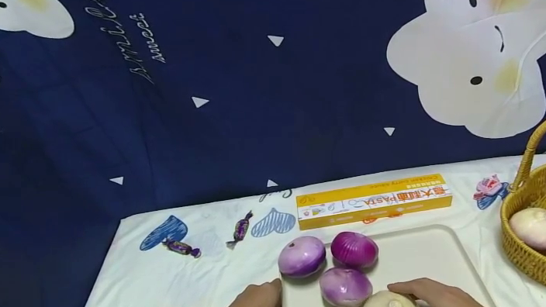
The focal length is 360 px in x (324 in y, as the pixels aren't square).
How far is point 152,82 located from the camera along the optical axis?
0.588m

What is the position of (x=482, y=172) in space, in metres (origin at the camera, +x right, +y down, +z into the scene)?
(0.420, 0.040, 0.678)

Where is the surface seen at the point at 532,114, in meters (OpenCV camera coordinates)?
(0.468, -0.079, 0.601)

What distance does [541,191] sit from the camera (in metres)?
0.583

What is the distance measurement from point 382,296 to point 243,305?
0.591ft

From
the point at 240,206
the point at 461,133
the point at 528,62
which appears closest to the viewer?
the point at 528,62

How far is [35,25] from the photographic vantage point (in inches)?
21.06

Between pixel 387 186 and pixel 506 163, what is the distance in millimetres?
280

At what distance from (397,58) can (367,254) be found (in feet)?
1.096

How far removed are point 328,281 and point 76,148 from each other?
46.1cm

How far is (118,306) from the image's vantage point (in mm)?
615

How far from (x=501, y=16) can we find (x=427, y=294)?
45.8cm

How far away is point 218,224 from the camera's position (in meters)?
0.707

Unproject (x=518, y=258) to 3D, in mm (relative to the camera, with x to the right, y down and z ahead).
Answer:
(359, 171, 481)

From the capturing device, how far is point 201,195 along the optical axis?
766 mm

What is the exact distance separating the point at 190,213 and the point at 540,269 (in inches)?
24.28

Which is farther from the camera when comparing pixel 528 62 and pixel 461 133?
pixel 461 133

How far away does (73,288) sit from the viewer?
61.9 cm

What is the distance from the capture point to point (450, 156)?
69.7 centimetres

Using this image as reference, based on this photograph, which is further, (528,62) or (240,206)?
(240,206)

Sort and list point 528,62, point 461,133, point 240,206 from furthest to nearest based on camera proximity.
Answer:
point 240,206 > point 461,133 > point 528,62

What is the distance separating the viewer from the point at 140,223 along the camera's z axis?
2.483 feet

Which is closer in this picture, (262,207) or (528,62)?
(528,62)
